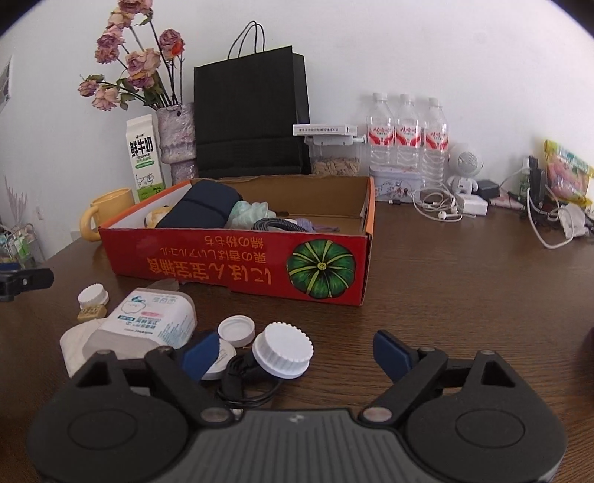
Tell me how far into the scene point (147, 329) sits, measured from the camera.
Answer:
162 mm.
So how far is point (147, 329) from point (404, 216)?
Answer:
424 mm.
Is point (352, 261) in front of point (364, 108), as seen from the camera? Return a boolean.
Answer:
True
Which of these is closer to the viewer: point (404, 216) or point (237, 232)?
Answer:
Point (237, 232).
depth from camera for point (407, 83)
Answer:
490 mm.
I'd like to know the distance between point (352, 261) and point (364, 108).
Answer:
502 mm.
